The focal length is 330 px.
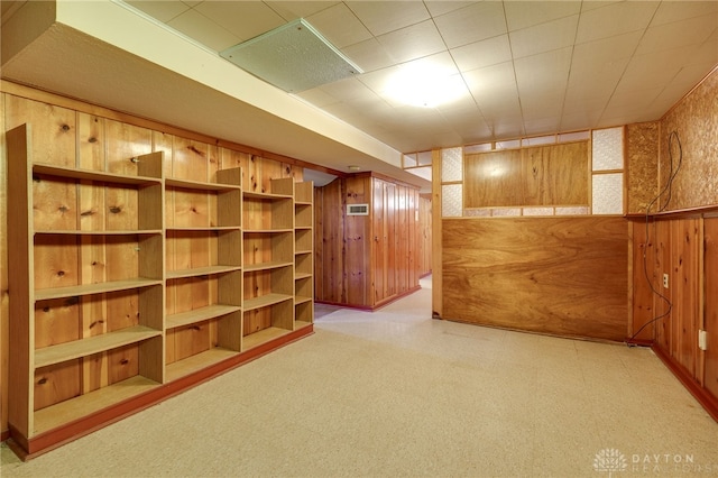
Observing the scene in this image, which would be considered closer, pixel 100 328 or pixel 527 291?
pixel 100 328

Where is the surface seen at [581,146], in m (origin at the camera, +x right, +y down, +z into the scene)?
(2.54, -1.05, 3.76)

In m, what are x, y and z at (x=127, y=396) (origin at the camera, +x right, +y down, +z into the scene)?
(-1.58, 1.07, 2.25)

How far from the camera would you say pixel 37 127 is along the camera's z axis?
2.09 metres

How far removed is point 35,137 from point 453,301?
4.33 metres

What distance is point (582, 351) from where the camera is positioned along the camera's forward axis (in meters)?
3.35

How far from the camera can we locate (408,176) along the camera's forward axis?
18.6 feet

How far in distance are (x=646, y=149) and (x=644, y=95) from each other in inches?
37.4

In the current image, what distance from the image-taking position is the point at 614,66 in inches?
89.7

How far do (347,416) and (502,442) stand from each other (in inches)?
37.6

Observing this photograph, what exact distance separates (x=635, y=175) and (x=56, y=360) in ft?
16.9

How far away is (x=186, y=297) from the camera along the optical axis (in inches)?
116

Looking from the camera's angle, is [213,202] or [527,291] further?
[527,291]

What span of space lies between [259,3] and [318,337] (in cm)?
320

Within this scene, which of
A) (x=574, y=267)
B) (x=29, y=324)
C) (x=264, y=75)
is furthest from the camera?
(x=574, y=267)

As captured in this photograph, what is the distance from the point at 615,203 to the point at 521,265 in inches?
45.9

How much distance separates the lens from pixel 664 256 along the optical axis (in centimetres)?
318

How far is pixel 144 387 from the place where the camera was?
2.37 metres

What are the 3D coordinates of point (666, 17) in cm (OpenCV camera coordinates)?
(164, -118, 175)

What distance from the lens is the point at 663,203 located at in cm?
332

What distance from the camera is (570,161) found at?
3.81 metres

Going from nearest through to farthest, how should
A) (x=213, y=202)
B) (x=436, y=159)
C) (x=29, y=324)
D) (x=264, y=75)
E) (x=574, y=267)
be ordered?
(x=29, y=324) → (x=264, y=75) → (x=213, y=202) → (x=574, y=267) → (x=436, y=159)

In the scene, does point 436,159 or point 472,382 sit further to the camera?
point 436,159
